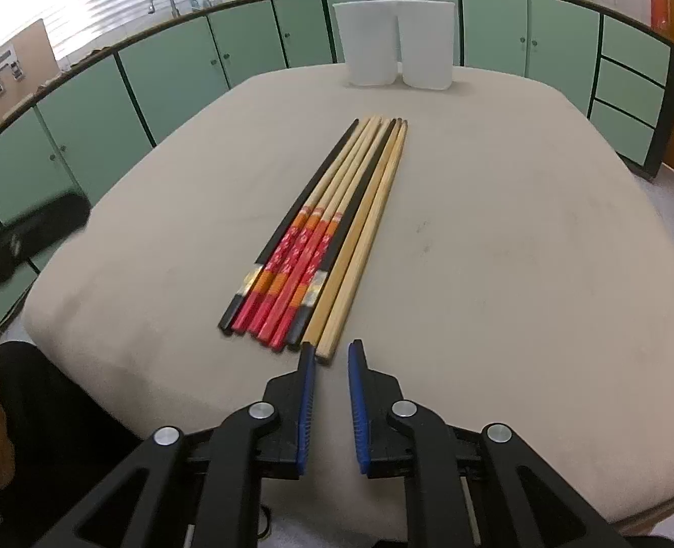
- range to the white two-compartment holder at 390,42: 30.7 centimetres
- less depth (the point at 119,173 vs the beige table at 533,255): the beige table at 533,255
- the point at 372,426 observed depth: 7.6 centimetres
